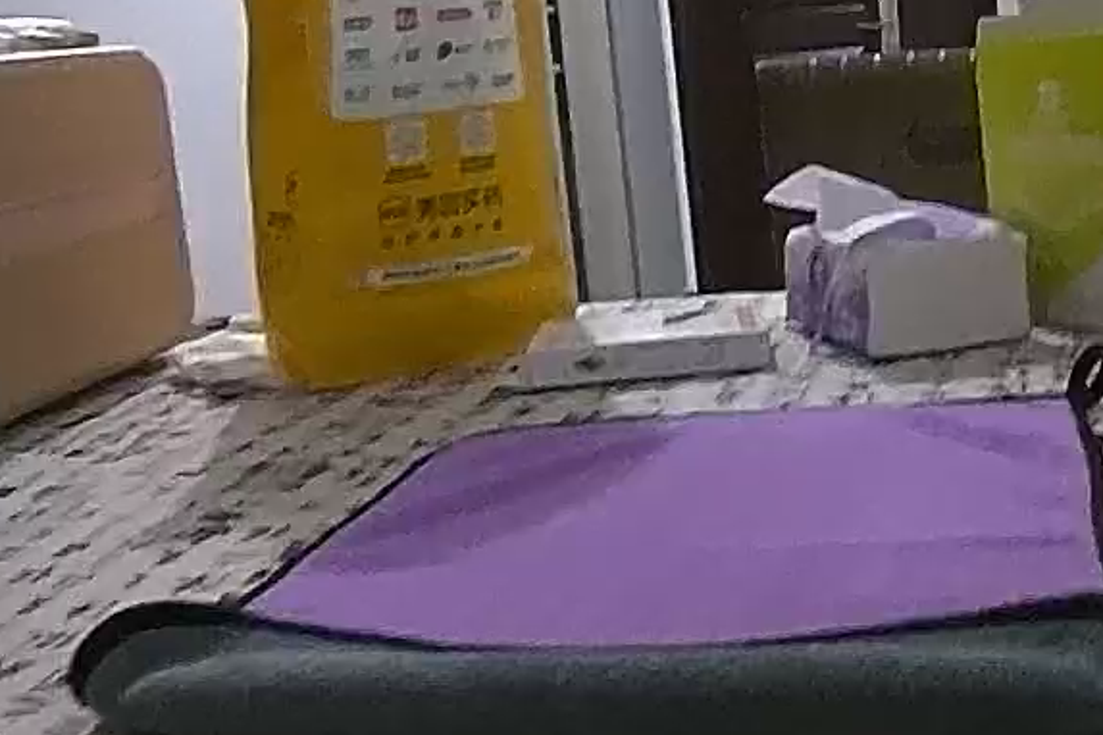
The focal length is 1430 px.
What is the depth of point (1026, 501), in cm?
49.6
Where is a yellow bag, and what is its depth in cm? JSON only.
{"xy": [405, 145], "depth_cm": 79.2}
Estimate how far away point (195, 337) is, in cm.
102.9
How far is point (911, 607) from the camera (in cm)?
41.3
